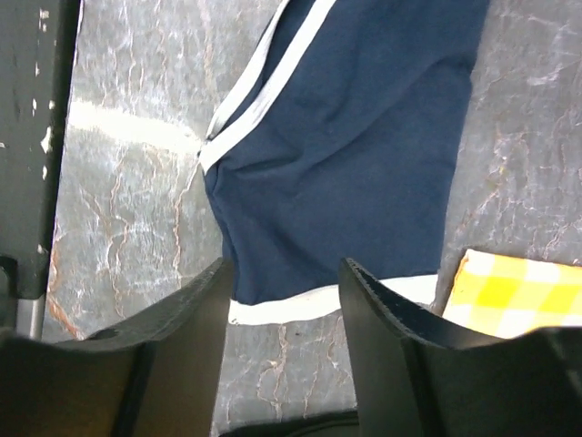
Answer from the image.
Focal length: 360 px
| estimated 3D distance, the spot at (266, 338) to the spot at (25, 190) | 16.9 centimeters |
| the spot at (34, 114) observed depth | 18.0 centimeters |
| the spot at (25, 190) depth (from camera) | 19.1 centimeters |
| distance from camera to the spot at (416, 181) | 21.0 centimeters |
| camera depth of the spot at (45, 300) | 21.6 centimeters |
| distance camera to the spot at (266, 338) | 24.4 centimeters |
